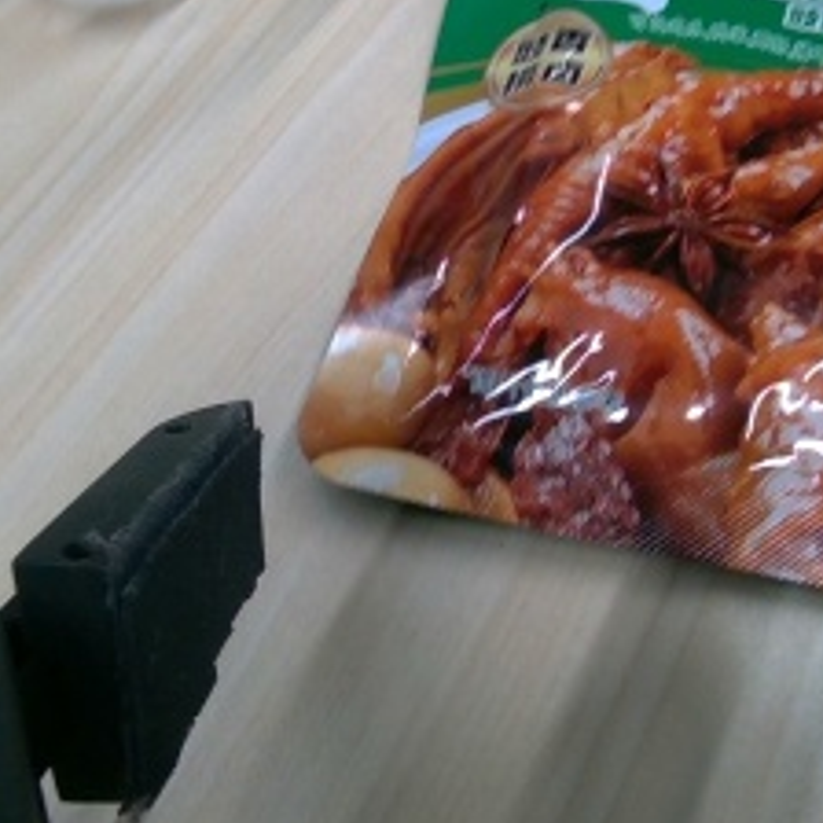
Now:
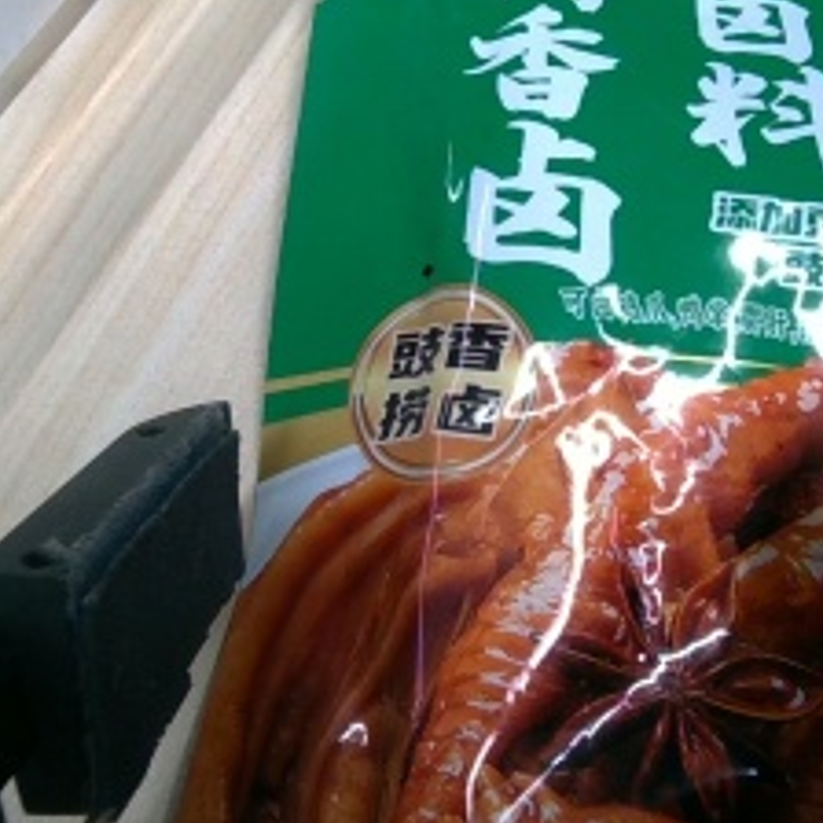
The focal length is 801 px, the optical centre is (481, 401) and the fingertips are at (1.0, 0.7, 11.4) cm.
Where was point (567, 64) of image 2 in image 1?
out of view
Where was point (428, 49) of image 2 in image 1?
out of view
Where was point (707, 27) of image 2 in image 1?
out of view
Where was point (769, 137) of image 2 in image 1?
out of view
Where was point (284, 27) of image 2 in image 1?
out of view
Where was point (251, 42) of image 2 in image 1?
out of view
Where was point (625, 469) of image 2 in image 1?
[664, 106]
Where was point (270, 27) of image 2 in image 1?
out of view
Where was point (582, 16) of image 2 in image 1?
out of view
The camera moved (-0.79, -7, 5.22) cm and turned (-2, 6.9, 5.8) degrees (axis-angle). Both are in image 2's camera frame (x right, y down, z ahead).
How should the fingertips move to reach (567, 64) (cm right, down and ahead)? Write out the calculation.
In image 1: out of view, so can't triangulate
Depth: about 12.7 cm
Right of the camera = (x - centre x) * depth / focal length = (567 - 481) * 12.7 / 801 = 1.4 cm
Down from the camera = (y - centre y) * depth / focal length = (64 - 401) * 12.7 / 801 = -5.3 cm
Offset = (right, down, depth) - fingertips = (1.4, -5.3, 12.7) - (1.0, 0.7, 11.4) = (0.4, -6.0, 1.3) cm
Between the fingers? no
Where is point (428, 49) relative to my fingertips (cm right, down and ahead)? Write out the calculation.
In image 1: out of view, so can't triangulate
Depth: about 12.9 cm
Right of the camera = (x - centre x) * depth / focal length = (428 - 481) * 12.9 / 801 = -0.9 cm
Down from the camera = (y - centre y) * depth / focal length = (49 - 401) * 12.9 / 801 = -5.7 cm
Offset = (right, down, depth) - fingertips = (-0.9, -5.7, 12.9) - (1.0, 0.7, 11.4) = (-1.9, -6.4, 1.5) cm
Between the fingers? no
